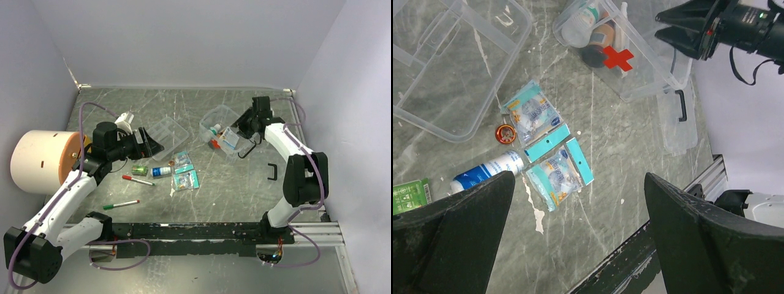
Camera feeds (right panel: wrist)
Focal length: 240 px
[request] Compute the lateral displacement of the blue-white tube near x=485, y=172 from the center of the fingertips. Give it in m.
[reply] 0.12 metres left
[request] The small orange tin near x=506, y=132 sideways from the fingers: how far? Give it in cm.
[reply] 11 centimetres left
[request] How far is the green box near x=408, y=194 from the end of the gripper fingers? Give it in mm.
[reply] about 195 millimetres
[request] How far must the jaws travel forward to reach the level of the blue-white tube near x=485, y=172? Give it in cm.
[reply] about 7 centimetres
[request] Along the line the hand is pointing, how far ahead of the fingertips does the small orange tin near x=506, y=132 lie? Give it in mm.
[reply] about 135 millimetres
